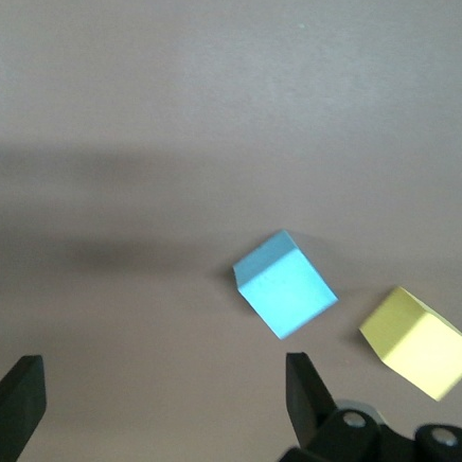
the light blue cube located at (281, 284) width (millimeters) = 60
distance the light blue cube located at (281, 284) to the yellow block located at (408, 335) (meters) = 0.117
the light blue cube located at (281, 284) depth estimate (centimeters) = 34.0
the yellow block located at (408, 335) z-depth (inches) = 13.5
